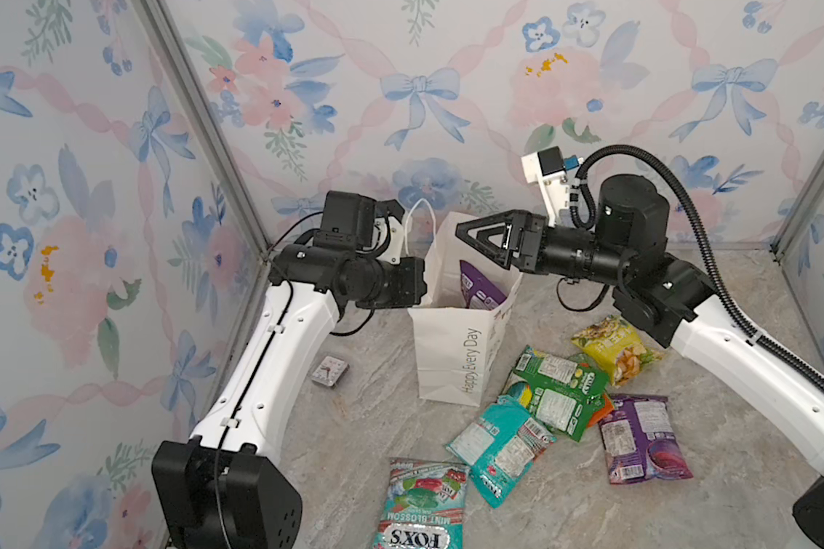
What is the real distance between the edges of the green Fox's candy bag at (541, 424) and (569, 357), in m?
0.130
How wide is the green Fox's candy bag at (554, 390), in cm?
15.4
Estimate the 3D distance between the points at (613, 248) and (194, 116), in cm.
82.0
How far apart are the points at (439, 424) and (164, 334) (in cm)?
48.3
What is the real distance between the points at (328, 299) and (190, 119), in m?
0.667
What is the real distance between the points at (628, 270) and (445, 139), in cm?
61.6
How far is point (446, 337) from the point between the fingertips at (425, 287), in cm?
8.2
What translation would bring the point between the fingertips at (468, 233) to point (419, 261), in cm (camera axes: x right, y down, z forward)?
-6.8, 3.0, 5.6
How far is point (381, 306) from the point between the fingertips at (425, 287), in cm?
10.4
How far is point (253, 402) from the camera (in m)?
0.465
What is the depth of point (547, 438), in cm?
91.5
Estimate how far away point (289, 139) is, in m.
1.062
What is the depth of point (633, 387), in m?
1.005
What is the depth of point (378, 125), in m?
1.041
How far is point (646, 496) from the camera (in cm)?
87.9
